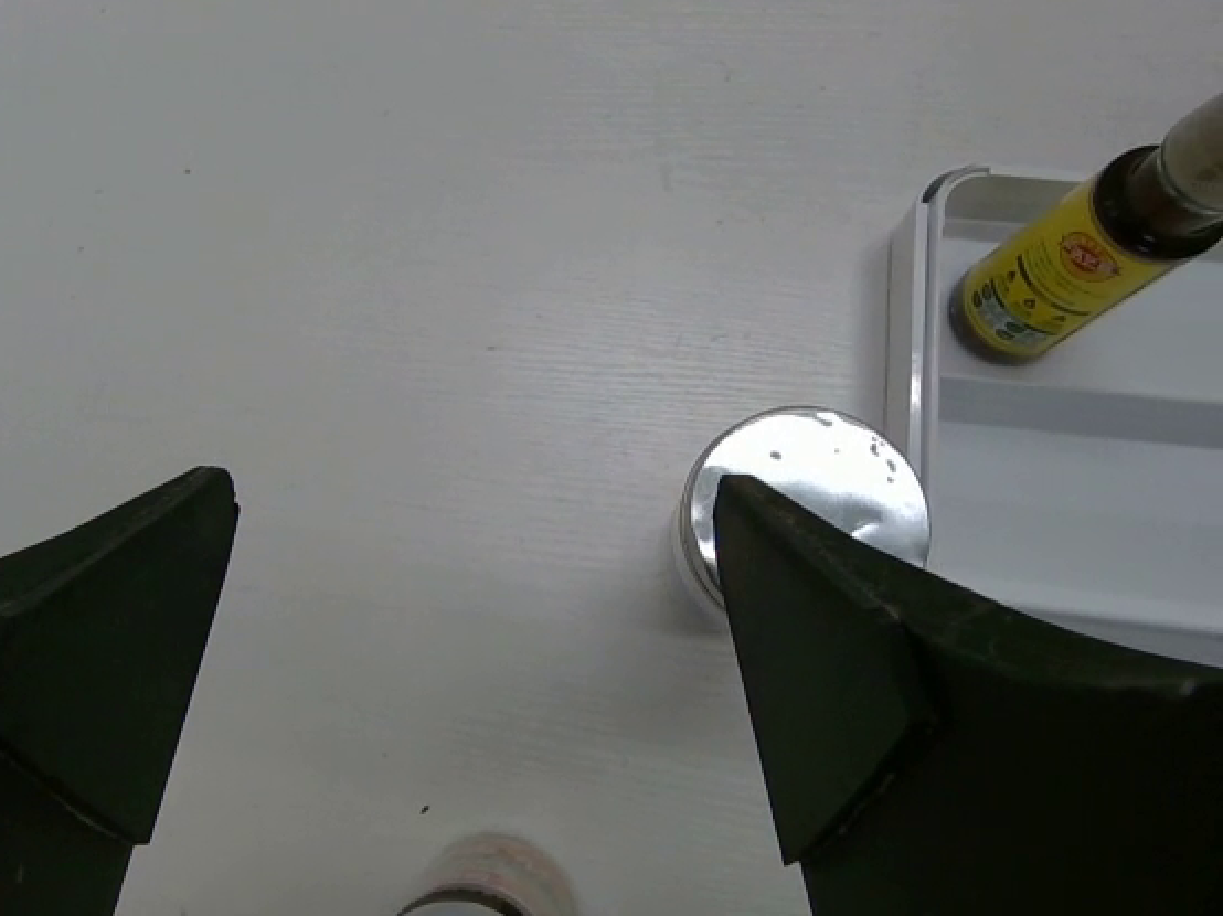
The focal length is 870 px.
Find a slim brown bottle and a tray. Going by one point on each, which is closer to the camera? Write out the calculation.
Slim brown bottle: at (1146, 215), depth ≈ 24.1 cm
Tray: at (1069, 469), depth ≈ 33.6 cm
Compare the depths: 24.1 < 33.6
Closer to the camera: slim brown bottle
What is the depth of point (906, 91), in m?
0.39
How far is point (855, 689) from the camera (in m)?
0.09
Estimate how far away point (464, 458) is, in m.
0.38
